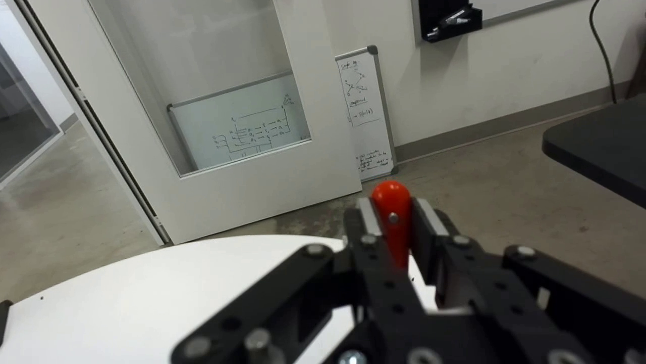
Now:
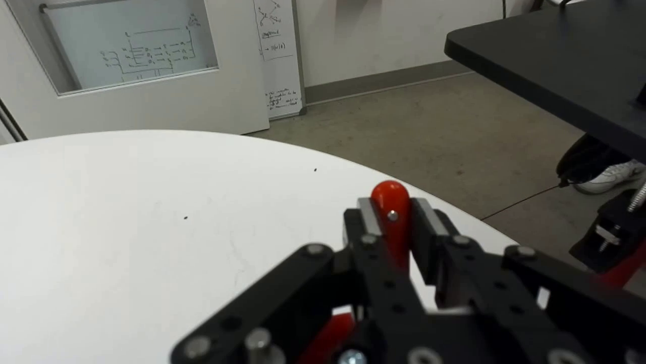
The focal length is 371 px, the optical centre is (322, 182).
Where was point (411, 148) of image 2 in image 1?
[518, 203]
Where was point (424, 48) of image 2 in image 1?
[520, 94]
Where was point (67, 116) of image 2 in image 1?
[187, 194]
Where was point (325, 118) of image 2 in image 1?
[418, 175]
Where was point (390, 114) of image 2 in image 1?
[489, 165]
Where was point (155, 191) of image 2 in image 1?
hidden
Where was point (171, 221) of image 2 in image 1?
hidden
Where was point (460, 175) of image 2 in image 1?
[583, 231]
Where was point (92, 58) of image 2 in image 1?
[206, 143]
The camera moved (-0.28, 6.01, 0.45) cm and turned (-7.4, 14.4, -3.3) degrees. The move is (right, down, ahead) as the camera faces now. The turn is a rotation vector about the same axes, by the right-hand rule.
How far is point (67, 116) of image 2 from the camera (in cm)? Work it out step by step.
In image 1: (187, 194)
Lens distortion: small
Without the rotation = (187, 194) rotated by (7.4, -14.4, 3.3) degrees = (68, 132)
Disparity in y = 132 - 116 = 16 px
Pixels from centre = 132 - 182 = -50 px
Depth = (focal length * move down - pixels from centre * move ahead) / disparity = (371 * 6.01 - (-50) * 0.45) / 16 = (2229.71 - (-22.5)) / 16 = 2252.21 / 16 = 140.8 cm
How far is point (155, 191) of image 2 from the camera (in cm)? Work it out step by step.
In image 1: hidden, so can't triangulate
Depth: about 33.9 cm
